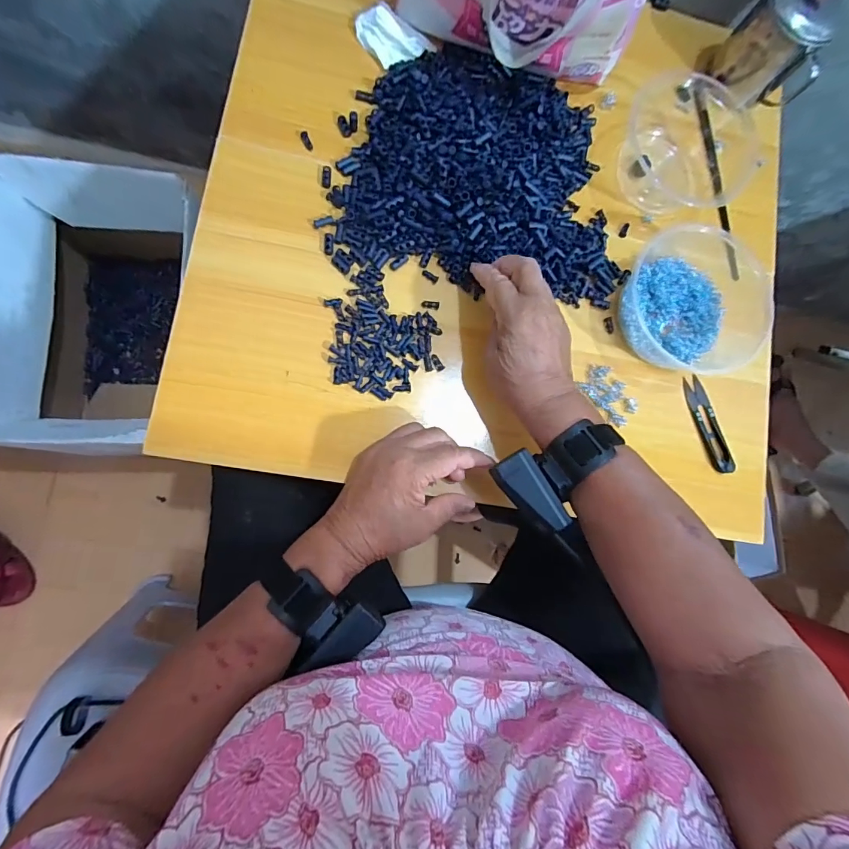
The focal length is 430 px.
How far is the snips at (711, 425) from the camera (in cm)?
43.6
